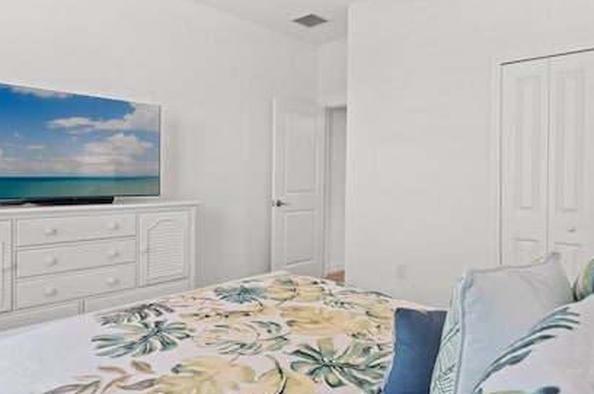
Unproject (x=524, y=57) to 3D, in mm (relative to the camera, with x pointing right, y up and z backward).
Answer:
(1638, 1007, -3048)

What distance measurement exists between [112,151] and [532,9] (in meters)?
3.27

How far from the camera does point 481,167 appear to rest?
3.29 metres

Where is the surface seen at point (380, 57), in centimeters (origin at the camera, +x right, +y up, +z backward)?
(77, 129, -390)

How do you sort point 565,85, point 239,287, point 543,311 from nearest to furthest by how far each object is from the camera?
point 543,311 < point 239,287 < point 565,85

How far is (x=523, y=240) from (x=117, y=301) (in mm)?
2976

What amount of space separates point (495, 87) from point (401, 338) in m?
2.69

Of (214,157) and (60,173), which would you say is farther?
(214,157)

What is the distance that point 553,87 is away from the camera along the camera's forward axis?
116 inches

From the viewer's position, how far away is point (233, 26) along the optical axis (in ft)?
14.5

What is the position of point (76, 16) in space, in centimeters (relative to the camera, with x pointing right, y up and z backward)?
(-173, 142, -333)

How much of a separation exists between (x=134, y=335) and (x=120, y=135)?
223cm

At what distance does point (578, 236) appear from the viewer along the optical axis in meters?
2.88

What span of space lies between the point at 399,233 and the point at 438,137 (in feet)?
2.93

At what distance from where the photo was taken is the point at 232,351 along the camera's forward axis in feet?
4.62

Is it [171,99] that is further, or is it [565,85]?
[171,99]

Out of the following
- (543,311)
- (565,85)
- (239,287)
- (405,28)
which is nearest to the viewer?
(543,311)

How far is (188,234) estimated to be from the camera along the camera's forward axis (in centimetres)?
364

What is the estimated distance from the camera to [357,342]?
4.93 feet

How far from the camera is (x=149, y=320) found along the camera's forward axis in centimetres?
168

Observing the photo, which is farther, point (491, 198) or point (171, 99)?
point (171, 99)

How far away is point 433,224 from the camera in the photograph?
3573 mm

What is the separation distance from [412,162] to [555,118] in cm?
111
